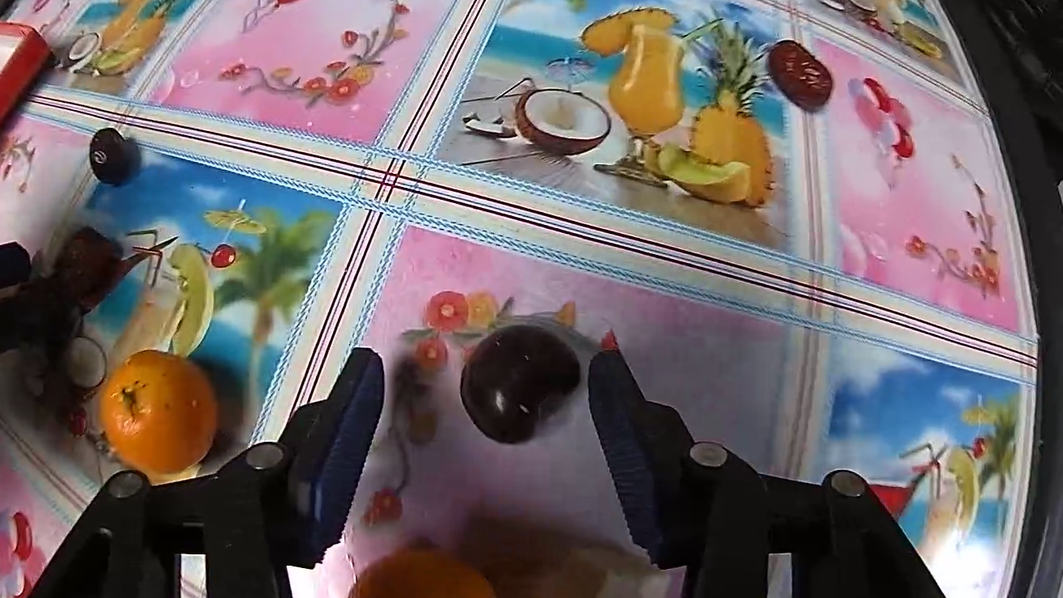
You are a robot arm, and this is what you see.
width check, the dark round fruit at (523,371) vs 40 mm: is it wider

No.

what depth is the dark round fruit at (523,371) at
(in mm) Digits only.

112

